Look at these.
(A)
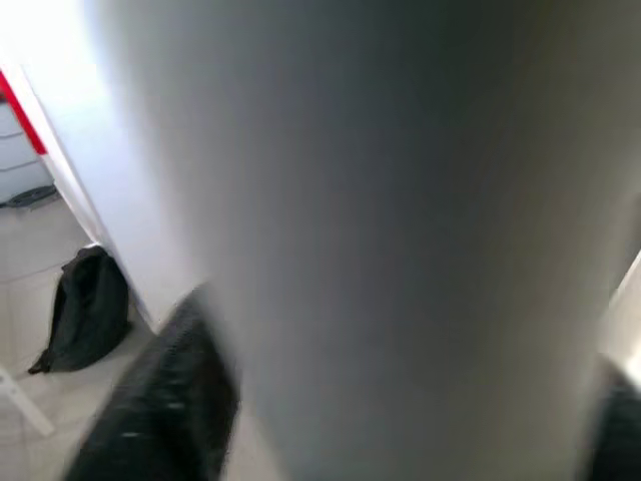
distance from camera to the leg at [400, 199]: 8 centimeters.
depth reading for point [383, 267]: 7 centimeters.
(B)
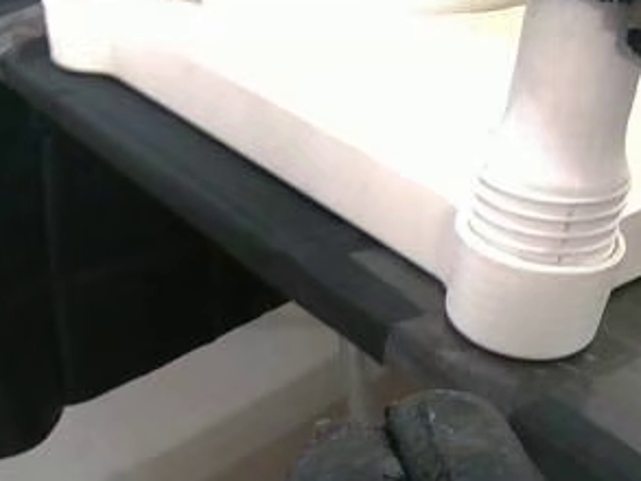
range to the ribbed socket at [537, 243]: 27 centimeters.
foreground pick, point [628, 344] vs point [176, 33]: Point [628, 344].
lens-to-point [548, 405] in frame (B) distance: 28 centimeters.
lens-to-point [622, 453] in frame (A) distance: 6 centimeters.
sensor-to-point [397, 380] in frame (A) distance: 7 centimeters.
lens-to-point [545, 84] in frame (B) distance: 25 centimeters.
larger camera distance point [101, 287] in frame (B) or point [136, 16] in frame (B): Point [101, 287] in frame (B).
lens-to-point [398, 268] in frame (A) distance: 7 centimeters.
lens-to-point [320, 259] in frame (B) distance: 36 centimeters.
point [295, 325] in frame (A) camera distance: 7 centimeters.
